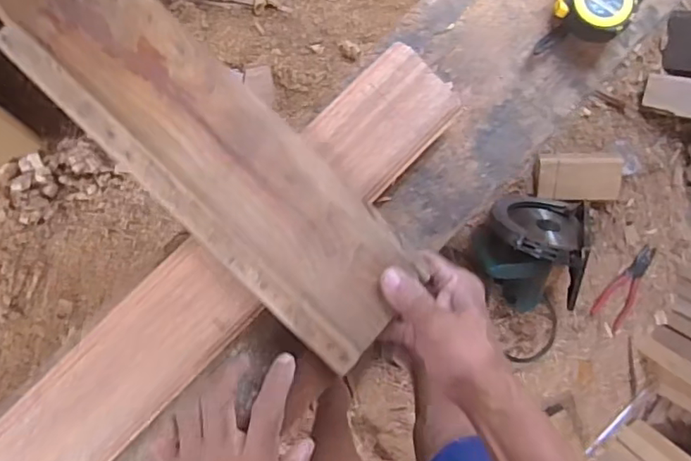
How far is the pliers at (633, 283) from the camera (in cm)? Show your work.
Opposite edges: (648, 245), (612, 335)
Physical size parallel to the image plane: about 21.7 cm
Size in pixels = sqrt((648 - 612)^2 + (335 - 245)^2) = 97 px
Focal length: about 550 px
Distance from the camera = focal length * physical size / size in pixels = 550 * 21.7 / 97 = 123.0 cm
